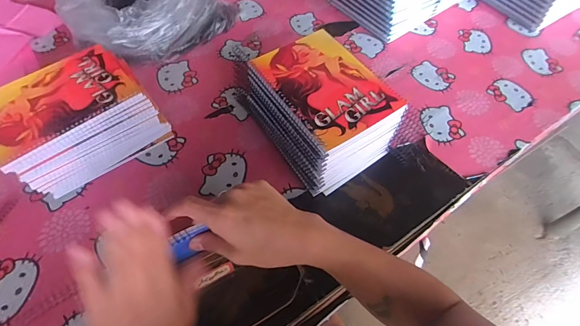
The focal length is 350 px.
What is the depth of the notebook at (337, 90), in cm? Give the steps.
Edges: (248, 63), (405, 109)
Physical span ≈ 24.4 cm
Apparent span = √((405 − 248)² + (109 − 63)²) = 164 px
Distance from the camera = focal length × physical span / apparent span = 350 × 24.4 / 164 = 52.1 cm
